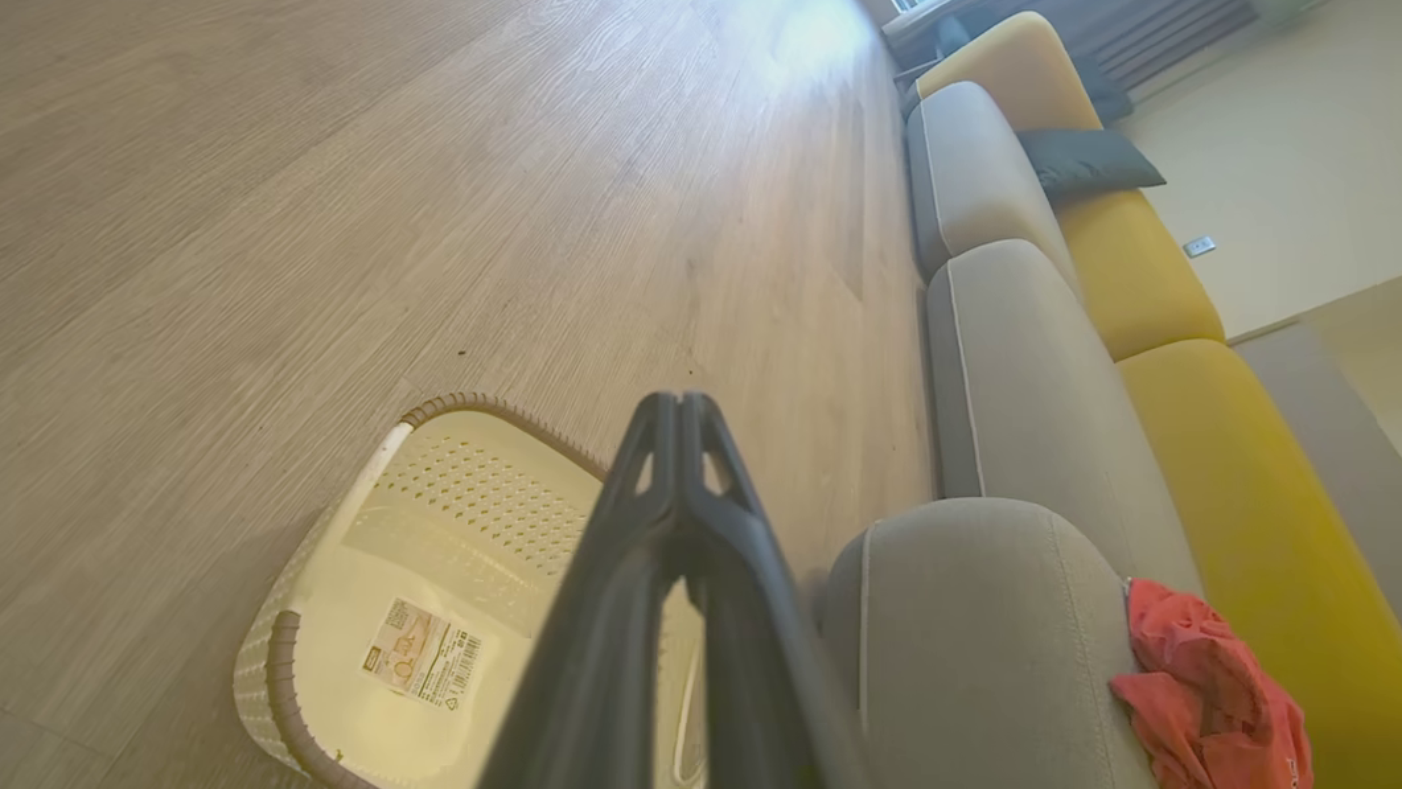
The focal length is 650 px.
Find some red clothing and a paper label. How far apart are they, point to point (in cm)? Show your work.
Red clothing: at (1213, 714), depth ~ 54.0 cm
Paper label: at (420, 658), depth ~ 47.4 cm
Gap across the image ~ 66.5 cm
Depth gap = 54.0 - 47.4 = 6.6 cm
Straight-line distance = sqrt(gap across the image**2 + depth gap**2) = sqrt(66.5**2 + 6.6**2) = 66.8 cm
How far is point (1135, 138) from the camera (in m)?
3.37
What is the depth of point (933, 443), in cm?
152.4
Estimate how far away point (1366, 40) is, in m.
2.87
